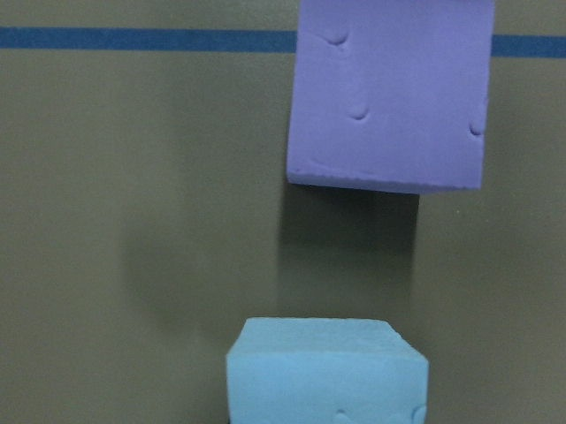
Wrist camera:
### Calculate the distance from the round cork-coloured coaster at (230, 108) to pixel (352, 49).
There isn't a round cork-coloured coaster in this view.

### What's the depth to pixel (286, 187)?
The camera is 18.8 cm from pixel (286, 187).

